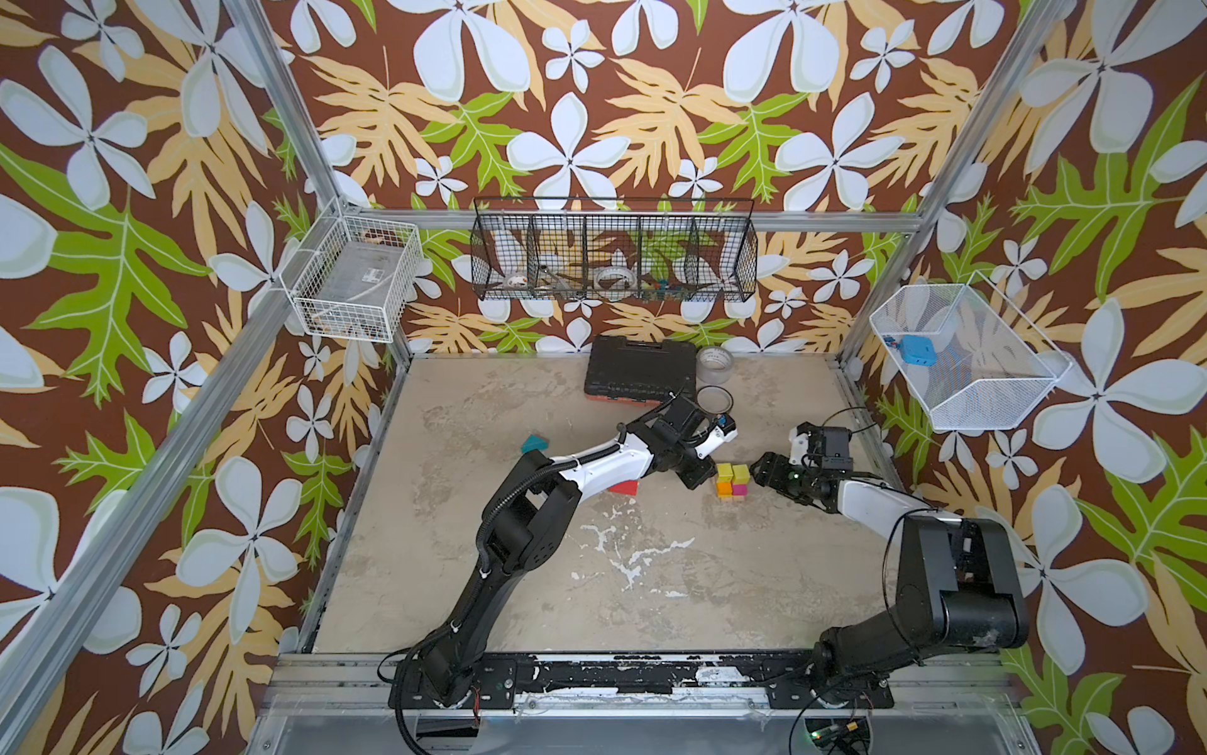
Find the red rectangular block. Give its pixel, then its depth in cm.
(630, 487), 98.6 cm
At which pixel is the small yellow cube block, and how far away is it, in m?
(741, 476), 0.928 m
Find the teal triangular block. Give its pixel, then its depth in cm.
(532, 442), 103.6 cm
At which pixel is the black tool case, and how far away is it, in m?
(622, 369), 1.149 m
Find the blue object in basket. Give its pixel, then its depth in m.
(914, 348), 0.873 m
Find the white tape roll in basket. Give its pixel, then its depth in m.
(612, 276), 1.000 m
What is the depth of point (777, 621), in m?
0.82
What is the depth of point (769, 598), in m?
0.85
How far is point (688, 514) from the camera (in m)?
0.95
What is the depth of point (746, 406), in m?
1.13
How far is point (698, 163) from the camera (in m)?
0.87
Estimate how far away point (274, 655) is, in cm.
76.9
